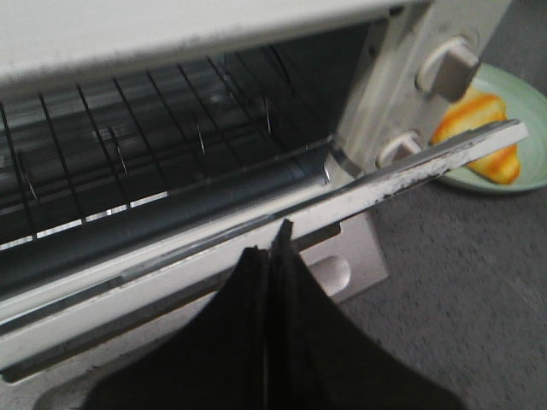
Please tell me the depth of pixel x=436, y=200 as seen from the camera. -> About 36.8 centimeters.
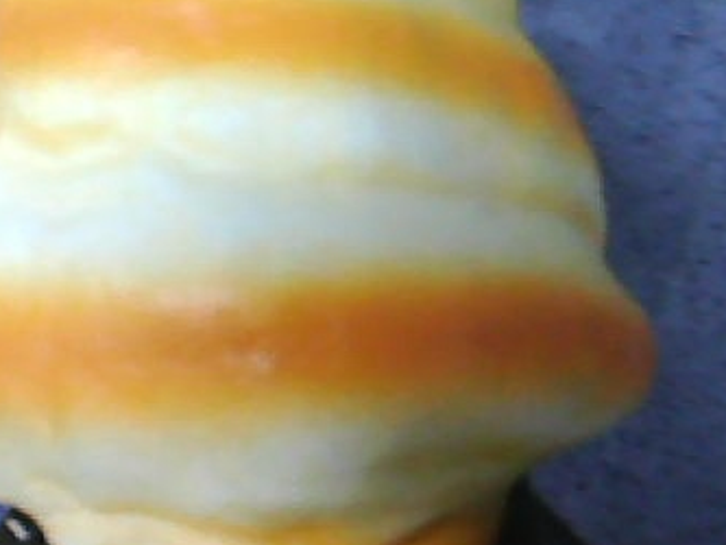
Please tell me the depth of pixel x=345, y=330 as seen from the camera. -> About 7.7 centimeters.
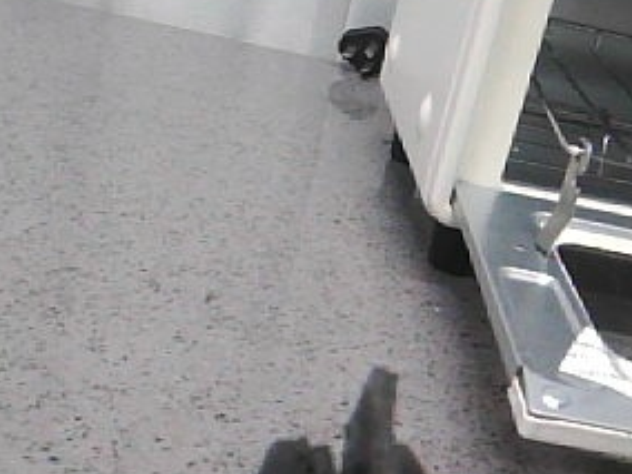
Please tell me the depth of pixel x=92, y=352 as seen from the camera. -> About 32.0 centimeters.
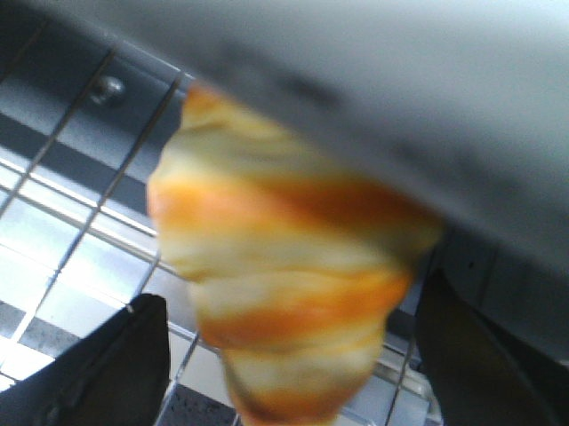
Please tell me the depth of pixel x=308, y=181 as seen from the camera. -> About 10.1 centimeters.
